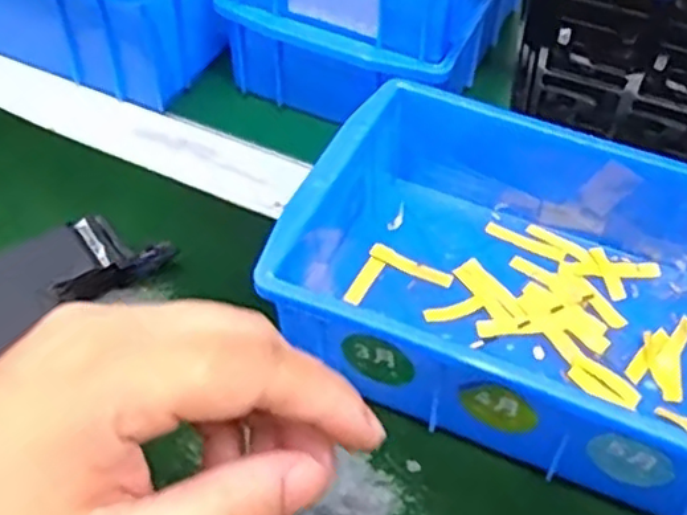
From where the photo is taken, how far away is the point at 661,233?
35.1 centimetres

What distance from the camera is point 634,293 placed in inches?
13.69

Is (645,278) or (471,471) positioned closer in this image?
(471,471)

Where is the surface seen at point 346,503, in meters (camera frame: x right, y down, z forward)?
(0.002, 0.088, 0.299)

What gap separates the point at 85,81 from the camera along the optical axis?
0.45 meters

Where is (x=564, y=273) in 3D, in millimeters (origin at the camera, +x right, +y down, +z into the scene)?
(101, 7, 356)

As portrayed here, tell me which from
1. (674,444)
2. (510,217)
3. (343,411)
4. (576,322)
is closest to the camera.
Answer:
(343,411)

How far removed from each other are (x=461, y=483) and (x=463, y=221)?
127 millimetres

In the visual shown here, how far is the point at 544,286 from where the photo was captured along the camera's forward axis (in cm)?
35.2

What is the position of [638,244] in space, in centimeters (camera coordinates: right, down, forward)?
(13.8, -0.6, 36.0)

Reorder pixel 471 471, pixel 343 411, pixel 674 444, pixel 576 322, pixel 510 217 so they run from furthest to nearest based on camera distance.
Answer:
pixel 510 217
pixel 576 322
pixel 471 471
pixel 674 444
pixel 343 411

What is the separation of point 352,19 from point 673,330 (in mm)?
207

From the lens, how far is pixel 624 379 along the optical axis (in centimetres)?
32.1

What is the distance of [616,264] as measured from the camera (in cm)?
35.8

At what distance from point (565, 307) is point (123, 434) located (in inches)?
8.48

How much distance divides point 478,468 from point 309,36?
0.22 metres

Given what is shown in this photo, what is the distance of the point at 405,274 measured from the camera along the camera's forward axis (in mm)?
359

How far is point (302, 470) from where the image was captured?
0.670 feet

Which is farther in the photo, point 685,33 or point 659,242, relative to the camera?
point 659,242

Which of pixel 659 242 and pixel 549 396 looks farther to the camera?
pixel 659 242

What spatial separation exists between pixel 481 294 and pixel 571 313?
0.04 metres

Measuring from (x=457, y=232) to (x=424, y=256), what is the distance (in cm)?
2.2

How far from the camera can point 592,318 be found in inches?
13.29
